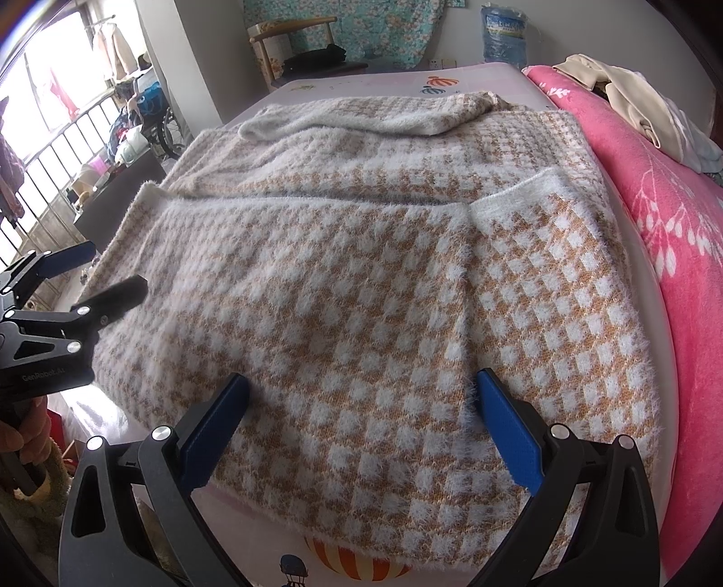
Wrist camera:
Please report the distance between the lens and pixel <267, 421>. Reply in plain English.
The range from the camera to pixel <267, 421> is 99 millimeters.
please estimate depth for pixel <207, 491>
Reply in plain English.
From the lens, pixel <207, 491> is about 109 millimeters away.
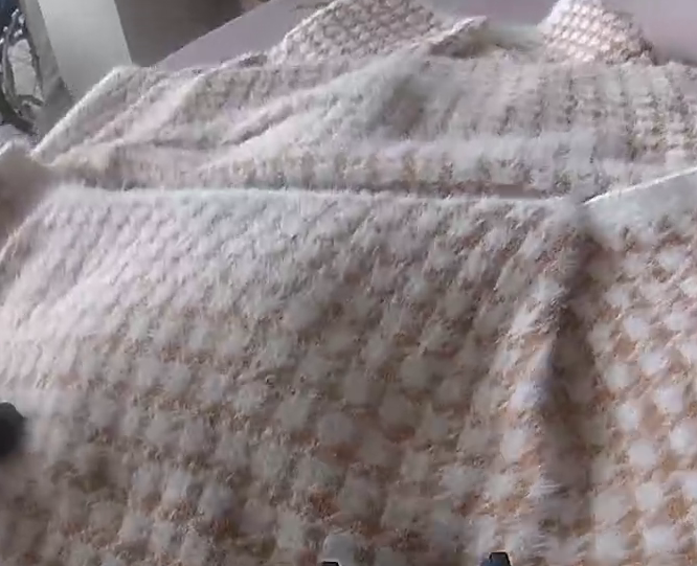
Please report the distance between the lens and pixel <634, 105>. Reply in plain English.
The range from the camera to pixel <634, 105> is 276 millimeters.
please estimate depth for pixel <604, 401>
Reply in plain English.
From the lens, pixel <604, 401> is about 158 millimeters away.
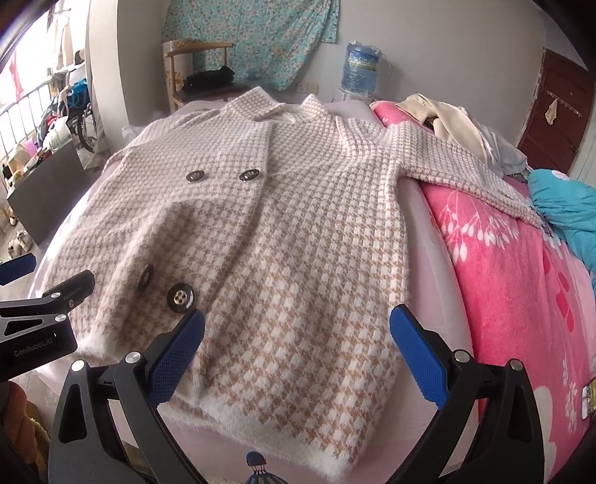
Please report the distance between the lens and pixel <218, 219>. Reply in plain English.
The range from the camera to pixel <218, 219> is 232 millimeters.
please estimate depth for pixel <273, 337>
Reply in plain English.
From the lens, pixel <273, 337> is about 170 millimeters away.
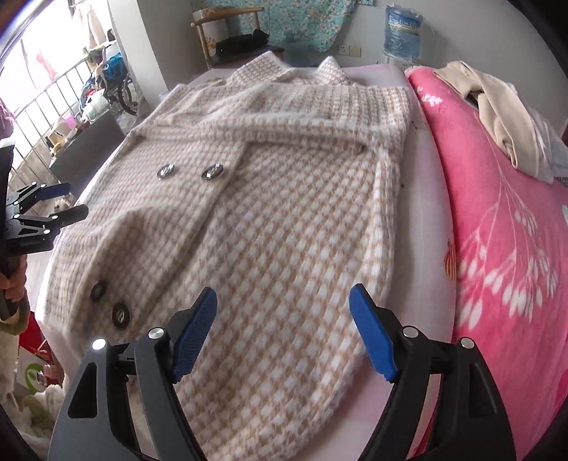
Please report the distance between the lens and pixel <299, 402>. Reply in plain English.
The range from the camera to pixel <299, 402> is 116 millimeters.
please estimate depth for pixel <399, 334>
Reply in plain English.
From the lens, pixel <399, 334> is about 69 millimeters away.
